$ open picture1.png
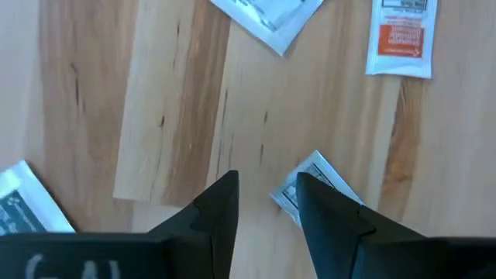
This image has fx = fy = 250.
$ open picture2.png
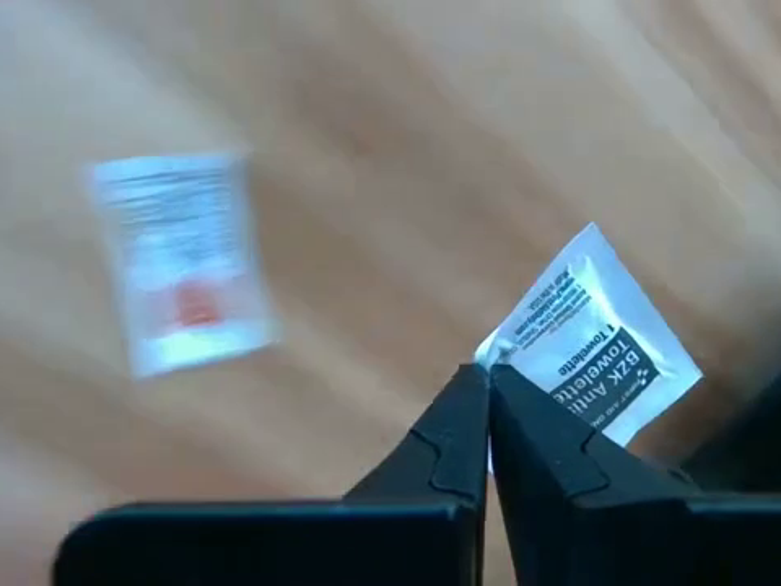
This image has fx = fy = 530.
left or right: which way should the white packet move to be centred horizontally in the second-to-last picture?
Left
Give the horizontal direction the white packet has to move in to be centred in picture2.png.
Right
